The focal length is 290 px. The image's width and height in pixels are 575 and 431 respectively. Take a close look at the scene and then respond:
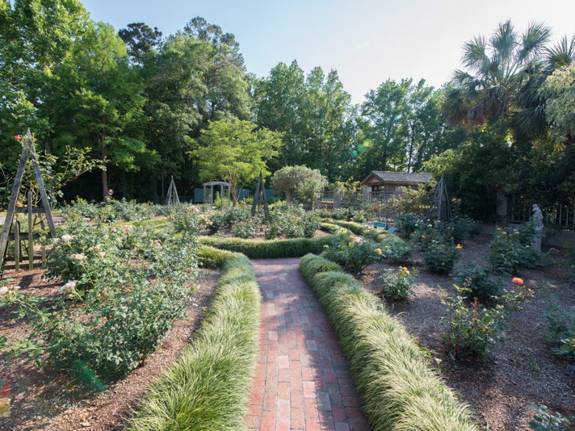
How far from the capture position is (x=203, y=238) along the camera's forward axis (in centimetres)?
719

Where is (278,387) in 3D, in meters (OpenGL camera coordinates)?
(-0.08, -1.49, -2.48)

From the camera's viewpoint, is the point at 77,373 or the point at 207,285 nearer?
the point at 77,373

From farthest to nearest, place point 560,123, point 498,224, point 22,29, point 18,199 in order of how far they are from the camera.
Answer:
1. point 22,29
2. point 498,224
3. point 560,123
4. point 18,199

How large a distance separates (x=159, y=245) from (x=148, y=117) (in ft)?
72.2

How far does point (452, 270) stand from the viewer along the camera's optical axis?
5426 mm

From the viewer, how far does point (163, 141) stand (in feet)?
75.0

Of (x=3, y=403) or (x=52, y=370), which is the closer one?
(x=3, y=403)

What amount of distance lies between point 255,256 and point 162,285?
418 cm

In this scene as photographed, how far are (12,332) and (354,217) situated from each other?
11282 mm

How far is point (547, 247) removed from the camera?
894 centimetres

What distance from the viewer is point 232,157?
18.8m

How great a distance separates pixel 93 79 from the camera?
18237mm

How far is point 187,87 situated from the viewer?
876 inches

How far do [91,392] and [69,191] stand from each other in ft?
86.4

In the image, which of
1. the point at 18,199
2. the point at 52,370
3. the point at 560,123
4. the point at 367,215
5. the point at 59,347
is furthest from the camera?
the point at 367,215

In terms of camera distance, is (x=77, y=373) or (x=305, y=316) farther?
(x=305, y=316)

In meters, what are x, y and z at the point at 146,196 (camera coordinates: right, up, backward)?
(-12.21, 1.64, -24.63)

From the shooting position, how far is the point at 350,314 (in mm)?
3277

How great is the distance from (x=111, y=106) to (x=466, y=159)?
1983 cm

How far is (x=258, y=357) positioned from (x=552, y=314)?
332 centimetres

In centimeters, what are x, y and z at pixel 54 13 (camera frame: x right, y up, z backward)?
(-1358, 1178, -1646)

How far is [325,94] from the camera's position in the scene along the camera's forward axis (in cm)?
3189
